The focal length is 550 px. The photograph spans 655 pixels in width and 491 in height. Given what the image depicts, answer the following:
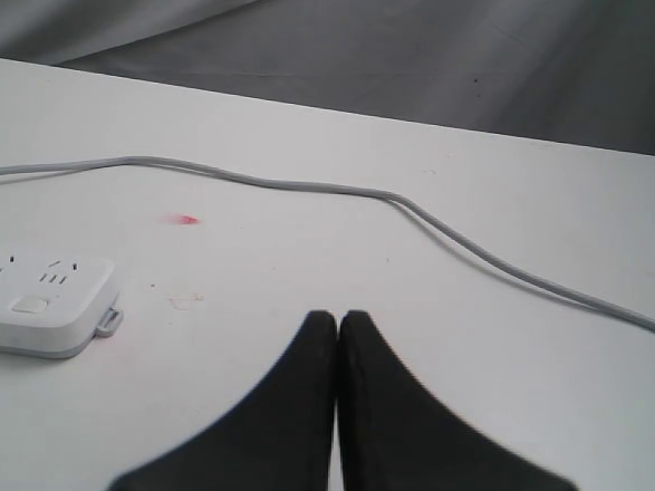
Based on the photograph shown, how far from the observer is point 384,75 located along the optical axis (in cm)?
121.4

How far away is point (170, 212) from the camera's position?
48.3 cm

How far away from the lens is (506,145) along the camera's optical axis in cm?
65.8

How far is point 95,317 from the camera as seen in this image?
35.0 cm

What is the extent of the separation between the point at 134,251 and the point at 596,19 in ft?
3.445

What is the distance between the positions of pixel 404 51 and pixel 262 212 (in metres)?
0.821

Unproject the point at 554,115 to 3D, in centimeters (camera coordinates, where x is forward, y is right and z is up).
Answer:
(120.9, 50.0, 28.7)

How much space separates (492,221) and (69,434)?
1.252 ft

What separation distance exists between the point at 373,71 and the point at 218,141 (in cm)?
70.2

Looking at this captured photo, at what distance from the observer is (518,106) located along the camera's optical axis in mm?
1210

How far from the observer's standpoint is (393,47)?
3.866 feet

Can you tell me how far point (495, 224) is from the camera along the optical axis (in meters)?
0.510

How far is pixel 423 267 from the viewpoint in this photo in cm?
44.9

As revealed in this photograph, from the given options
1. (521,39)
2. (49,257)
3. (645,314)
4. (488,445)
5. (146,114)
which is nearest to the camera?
(488,445)

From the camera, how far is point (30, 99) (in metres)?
0.657

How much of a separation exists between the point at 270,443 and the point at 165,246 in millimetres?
397

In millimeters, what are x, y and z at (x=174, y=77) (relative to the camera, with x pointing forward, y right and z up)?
(1292, -361, 397)

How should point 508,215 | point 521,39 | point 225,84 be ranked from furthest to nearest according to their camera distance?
1. point 225,84
2. point 521,39
3. point 508,215

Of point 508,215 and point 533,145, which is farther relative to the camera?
point 533,145

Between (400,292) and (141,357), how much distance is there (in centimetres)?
18.9

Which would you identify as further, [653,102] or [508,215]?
[653,102]

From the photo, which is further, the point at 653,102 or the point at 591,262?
the point at 653,102

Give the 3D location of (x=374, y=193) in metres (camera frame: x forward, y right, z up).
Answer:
(0.532, 0.046, 0.050)
